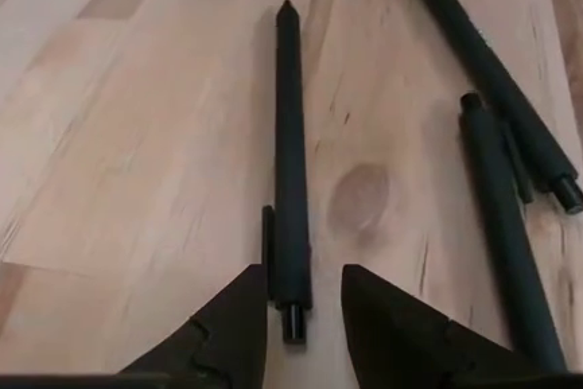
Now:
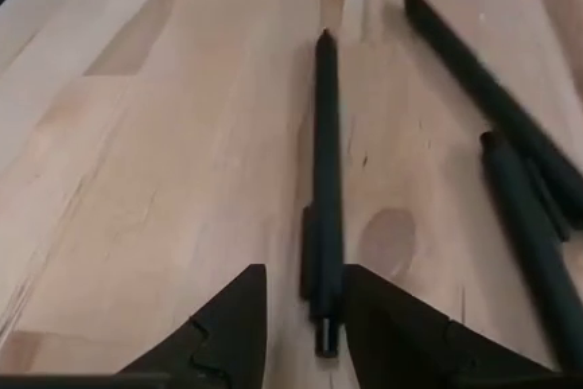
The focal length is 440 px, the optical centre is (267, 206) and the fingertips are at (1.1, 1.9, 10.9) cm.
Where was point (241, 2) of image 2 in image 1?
out of view
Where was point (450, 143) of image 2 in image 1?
[432, 100]
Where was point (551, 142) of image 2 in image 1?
[529, 107]
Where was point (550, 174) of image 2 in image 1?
[523, 138]
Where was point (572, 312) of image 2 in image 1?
[531, 287]
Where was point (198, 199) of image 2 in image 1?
[182, 146]
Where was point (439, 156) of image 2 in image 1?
[420, 113]
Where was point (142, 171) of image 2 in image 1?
[130, 116]
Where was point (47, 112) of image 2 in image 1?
[40, 53]
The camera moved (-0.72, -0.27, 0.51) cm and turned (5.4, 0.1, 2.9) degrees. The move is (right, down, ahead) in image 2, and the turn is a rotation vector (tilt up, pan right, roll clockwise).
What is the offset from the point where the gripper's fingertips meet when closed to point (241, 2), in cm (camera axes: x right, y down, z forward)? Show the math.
Same point in image 1: out of view, so can't triangulate
Depth by eye ≈ 23.6 cm
Right of the camera = (x - centre x) · depth / focal length = (241 - 267) · 23.6 / 440 = -1.4 cm
Down from the camera = (y - centre y) · depth / focal length = (2 - 206) · 23.6 / 440 = -10.9 cm
Offset = (right, down, depth) - fingertips = (-1.4, -10.9, 23.6) - (1.1, 1.9, 10.9) = (-2.5, -12.8, 12.7) cm
Would closing now pinch that exact spot? no
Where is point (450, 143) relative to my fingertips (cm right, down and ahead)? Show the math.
Same point in image 1: (432, 100)
Lens distortion: small
Without the rotation = (432, 100) rotated by (-5.4, -0.1, -2.9) degrees = (424, 135)
Parallax in x = 424 - 450 = -26 px
Pixels from centre = 424 - 267 = 157 px
Depth = (focal length · move right - pixels from centre · move ahead) / parallax = (440 · (-0.72) - 157 · 0.51) / (-26) = (-316.8 - 80.07) / (-26) = -396.87 / (-26) = 15.3 cm
Right of the camera = (x - centre x) · depth / focal length = (450 - 267) · 15.3 / 440 = 6.4 cm
Down from the camera = (y - centre y) · depth / focal length = (143 - 206) · 15.3 / 440 = -2.2 cm
Offset = (right, down, depth) - fingertips = (6.4, -2.2, 15.3) - (1.1, 1.9, 10.9) = (5.3, -4.1, 4.4) cm
Would closing now pinch that exact spot? no
